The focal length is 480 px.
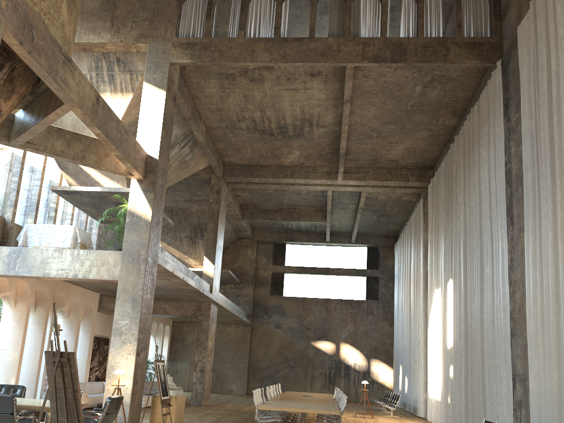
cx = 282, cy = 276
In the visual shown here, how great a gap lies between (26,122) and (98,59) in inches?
169

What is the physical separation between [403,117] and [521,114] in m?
5.72

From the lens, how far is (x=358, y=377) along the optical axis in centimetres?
2645

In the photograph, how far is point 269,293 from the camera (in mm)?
27771

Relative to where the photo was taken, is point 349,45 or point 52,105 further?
point 349,45

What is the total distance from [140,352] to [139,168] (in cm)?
419

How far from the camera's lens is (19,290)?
13773mm

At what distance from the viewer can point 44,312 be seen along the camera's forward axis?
14.6 m

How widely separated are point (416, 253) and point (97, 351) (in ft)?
44.0

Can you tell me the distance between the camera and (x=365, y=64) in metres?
11.6

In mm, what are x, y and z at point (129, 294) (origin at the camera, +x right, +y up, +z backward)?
(-3454, -406, -10937)

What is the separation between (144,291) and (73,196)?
5304 millimetres

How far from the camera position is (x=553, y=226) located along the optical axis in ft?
26.2

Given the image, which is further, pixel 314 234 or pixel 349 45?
pixel 314 234

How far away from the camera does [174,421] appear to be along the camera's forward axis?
11.2 m

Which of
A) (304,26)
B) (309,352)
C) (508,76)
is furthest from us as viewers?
(309,352)

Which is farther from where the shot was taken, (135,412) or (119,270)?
(119,270)

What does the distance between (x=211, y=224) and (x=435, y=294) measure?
8712 mm

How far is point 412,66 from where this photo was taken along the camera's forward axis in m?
12.5

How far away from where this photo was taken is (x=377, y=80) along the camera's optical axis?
13.2 m

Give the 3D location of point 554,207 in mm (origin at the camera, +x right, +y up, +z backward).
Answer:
(4527, 1154, -8029)

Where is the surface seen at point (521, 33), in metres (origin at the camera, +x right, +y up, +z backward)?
(4.83, 4.90, -9.74)

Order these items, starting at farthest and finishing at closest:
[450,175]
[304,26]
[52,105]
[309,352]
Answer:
[309,352] → [304,26] → [450,175] → [52,105]
